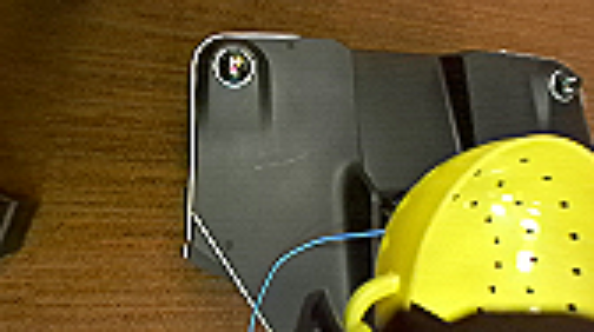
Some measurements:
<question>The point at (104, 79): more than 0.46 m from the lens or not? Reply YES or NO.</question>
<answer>YES</answer>
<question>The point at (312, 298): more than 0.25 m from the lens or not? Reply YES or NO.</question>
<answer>NO</answer>
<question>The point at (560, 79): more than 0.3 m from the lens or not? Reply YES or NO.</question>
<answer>YES</answer>
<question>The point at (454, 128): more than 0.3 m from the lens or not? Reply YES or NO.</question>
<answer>YES</answer>
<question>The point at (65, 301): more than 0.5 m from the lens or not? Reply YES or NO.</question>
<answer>YES</answer>
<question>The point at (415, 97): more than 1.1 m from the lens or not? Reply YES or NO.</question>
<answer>NO</answer>
